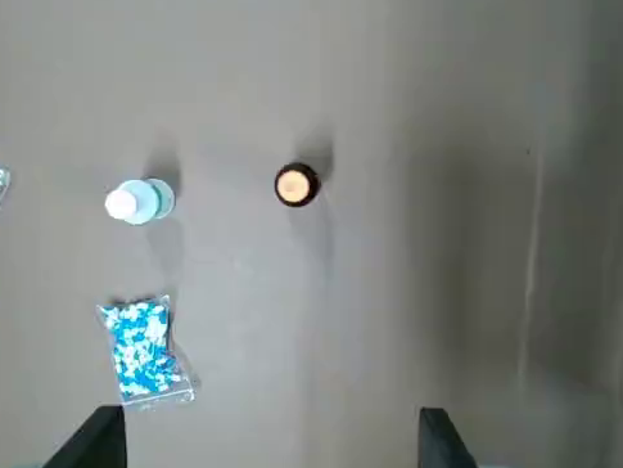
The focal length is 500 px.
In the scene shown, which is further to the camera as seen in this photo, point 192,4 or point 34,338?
point 34,338

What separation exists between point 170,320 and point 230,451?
183 mm

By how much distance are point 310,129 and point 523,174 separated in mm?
243

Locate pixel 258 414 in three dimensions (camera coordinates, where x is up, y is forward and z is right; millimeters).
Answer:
(-224, 607, -65)

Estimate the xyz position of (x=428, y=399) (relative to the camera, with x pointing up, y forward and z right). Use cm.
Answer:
(-19.9, 59.3, 14.0)

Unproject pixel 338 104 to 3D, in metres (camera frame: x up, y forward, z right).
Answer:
(0.143, 0.562, 0.030)

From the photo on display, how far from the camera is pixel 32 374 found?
616 millimetres

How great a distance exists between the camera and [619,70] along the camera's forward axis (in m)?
0.543

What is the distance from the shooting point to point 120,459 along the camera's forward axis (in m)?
0.137

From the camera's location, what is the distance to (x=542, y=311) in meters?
0.575

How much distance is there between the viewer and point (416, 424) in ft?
1.959

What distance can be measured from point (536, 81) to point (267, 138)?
0.982 ft

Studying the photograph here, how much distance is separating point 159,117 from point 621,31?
1.671ft

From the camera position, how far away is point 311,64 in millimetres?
558

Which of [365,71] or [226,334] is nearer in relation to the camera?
[365,71]

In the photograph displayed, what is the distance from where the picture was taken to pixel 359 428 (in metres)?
0.601

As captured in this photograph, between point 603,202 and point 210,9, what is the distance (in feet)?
1.594

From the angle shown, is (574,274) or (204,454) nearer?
(574,274)

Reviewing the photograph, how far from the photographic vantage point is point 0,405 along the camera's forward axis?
622 millimetres

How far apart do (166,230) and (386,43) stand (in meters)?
0.327

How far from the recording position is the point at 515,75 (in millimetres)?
549
